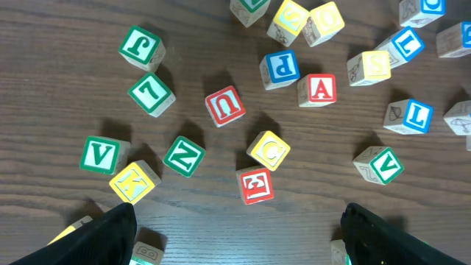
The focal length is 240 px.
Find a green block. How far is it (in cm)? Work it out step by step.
Location: (185, 154)
Edge pixels: (175, 170), (193, 142)
Span in pixels = √((193 − 175)² + (170 − 142)²) = 33 px
Actual span ≈ 3.0 cm
Distance = focal length × actual span / span in pixels = 240 × 3.0 / 33 = 21.8 cm
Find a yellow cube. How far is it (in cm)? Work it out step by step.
Location: (268, 150)
Edge pixels: (254, 139), (283, 160)
Span in pixels = √((283 − 254)² + (160 − 139)²) = 36 px
Actual span ≈ 3.4 cm
Distance = focal length × actual span / span in pixels = 240 × 3.4 / 36 = 22.7 cm
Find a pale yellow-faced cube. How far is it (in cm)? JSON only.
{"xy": [369, 65], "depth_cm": 24.9}
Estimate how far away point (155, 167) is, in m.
0.248
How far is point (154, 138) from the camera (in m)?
0.249
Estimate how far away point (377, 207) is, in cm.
27.5
